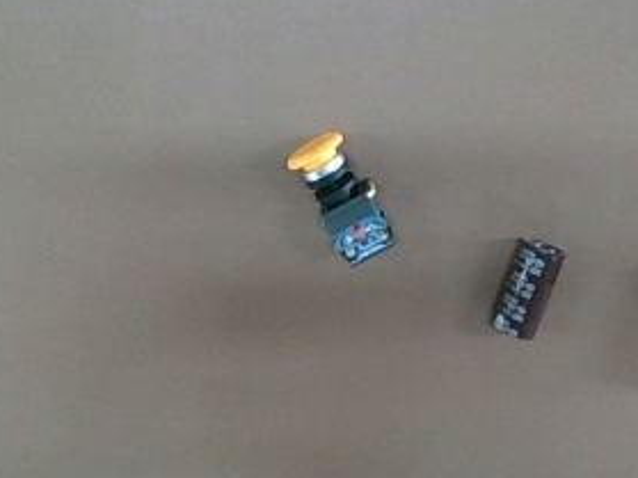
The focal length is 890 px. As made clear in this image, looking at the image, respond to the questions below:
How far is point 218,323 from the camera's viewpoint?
0.603m

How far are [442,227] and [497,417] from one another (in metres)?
0.143

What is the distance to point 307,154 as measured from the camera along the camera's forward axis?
54.6cm

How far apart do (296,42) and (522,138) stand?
0.158 metres

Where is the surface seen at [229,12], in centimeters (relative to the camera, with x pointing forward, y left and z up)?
(54.6, 5.6, 14.2)

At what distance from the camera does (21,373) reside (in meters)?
0.613

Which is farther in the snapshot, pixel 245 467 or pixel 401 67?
pixel 245 467

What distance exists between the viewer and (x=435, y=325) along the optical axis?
60.3 centimetres

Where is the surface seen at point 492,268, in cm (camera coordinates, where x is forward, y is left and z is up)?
(59.3, -11.6, -1.9)

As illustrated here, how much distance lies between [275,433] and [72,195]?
21.5 centimetres

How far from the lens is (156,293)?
597 mm

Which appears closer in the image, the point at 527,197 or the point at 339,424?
the point at 527,197

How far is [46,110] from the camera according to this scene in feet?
1.847

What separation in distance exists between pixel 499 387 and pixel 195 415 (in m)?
0.211

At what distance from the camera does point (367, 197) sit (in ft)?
1.815

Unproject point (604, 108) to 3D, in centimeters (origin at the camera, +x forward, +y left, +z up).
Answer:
(56.3, -18.3, 8.4)

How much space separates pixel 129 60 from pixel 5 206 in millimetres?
128

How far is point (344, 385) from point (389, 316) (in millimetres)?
59

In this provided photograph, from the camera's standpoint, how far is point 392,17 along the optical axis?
547mm

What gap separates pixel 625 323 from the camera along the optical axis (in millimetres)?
604
